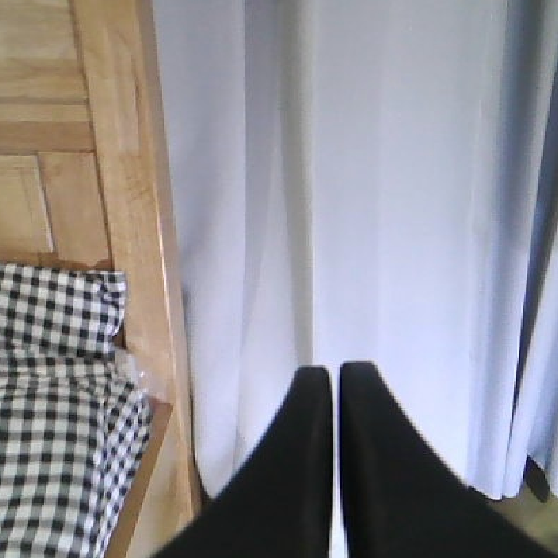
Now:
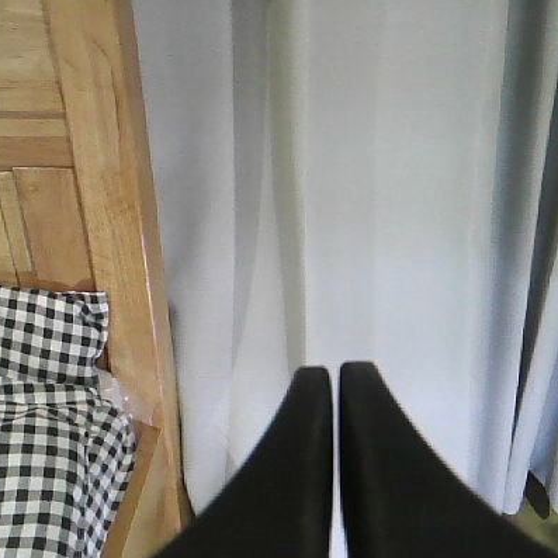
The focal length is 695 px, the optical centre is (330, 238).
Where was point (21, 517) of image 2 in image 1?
[46, 476]
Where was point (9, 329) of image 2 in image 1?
[32, 306]
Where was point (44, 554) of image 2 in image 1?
[66, 514]
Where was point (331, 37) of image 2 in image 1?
[339, 29]
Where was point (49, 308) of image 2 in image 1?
[70, 286]
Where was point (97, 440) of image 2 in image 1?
[115, 411]
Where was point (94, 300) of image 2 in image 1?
[112, 279]
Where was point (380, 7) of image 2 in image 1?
[386, 1]
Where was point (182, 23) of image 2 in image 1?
[197, 16]
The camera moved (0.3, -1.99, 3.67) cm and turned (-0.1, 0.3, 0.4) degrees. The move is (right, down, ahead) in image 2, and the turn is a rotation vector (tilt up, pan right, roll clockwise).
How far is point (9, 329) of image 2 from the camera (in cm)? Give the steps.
In image 1: (32, 306)
Lens distortion: small
With the camera's turn undone = (32, 306) rotated by (0.1, -0.3, -0.4) degrees = (28, 307)
Parallax in y = 307 - 329 = -22 px
Pixels from centre = 307 - 238 = 69 px
Depth = (focal length * move down - pixels from centre * move ahead) / parallax = (695 * (-1.99) - 69 * 3.67) / (-22) = (-1383.05 - 253.23) / (-22) = -1636.28 / (-22) = 74.4 cm
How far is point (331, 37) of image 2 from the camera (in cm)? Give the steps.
In image 1: (339, 29)
Lens distortion: small
With the camera's turn undone = (339, 29) rotated by (0.1, -0.3, -0.4) degrees = (334, 28)
Parallax in y = 28 - 37 = -9 px, too small to triangulate
Depth by eye ~ 74.3 cm
